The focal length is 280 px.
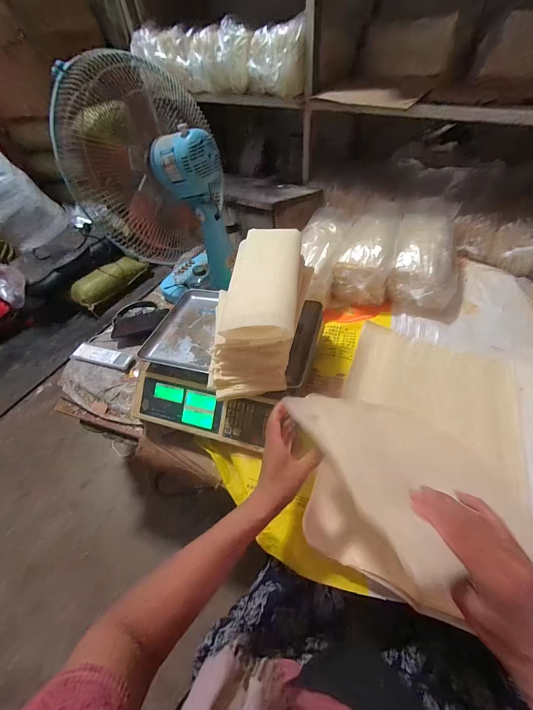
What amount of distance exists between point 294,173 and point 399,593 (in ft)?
4.132

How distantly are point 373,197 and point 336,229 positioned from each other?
10.24 inches

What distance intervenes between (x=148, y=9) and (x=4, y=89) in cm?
82.8

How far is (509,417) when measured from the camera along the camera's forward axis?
525mm

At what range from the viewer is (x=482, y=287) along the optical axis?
0.737 metres

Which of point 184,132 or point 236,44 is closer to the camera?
point 184,132

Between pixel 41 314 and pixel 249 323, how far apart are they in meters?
1.603

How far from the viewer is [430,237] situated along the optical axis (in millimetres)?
678

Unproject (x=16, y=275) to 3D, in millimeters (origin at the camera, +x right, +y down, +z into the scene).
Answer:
(-1278, -406, 1439)

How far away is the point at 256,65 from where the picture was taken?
784 millimetres

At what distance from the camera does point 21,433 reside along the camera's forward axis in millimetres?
1161

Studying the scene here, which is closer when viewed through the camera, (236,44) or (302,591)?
(302,591)

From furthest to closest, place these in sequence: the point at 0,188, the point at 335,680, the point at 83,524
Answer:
the point at 0,188 → the point at 83,524 → the point at 335,680

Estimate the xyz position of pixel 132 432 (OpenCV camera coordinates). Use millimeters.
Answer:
(-303, 176, 636)

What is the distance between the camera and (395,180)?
2.932ft

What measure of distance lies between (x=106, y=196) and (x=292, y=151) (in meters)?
0.769

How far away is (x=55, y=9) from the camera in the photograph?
111.2cm

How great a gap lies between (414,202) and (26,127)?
180.6 cm

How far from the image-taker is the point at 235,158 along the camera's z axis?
1.370m

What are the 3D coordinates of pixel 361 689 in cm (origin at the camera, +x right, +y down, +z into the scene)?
(13.3, 46.9, 39.4)

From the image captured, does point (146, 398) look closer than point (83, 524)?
Yes

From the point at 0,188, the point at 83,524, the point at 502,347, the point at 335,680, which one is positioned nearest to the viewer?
the point at 335,680

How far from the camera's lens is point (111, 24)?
4.094 feet
